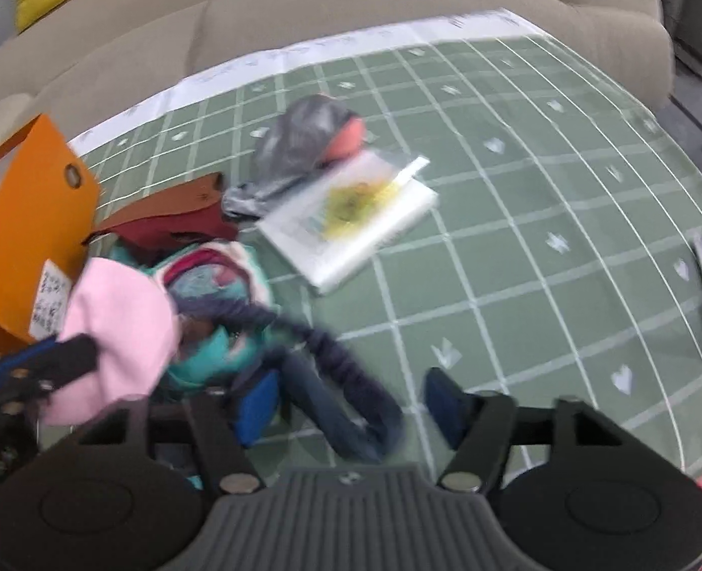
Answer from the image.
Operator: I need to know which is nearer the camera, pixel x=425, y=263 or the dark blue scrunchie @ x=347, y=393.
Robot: The dark blue scrunchie @ x=347, y=393
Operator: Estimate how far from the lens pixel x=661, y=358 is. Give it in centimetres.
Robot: Approximately 16.1 cm
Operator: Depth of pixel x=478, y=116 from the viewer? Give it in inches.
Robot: Approximately 11.2 in
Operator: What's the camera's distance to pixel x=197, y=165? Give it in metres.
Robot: Approximately 0.309 m
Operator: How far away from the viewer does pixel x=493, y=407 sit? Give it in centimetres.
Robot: Approximately 9.1 cm
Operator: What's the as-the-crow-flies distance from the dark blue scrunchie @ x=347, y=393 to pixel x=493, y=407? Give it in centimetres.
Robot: Approximately 9.1 cm
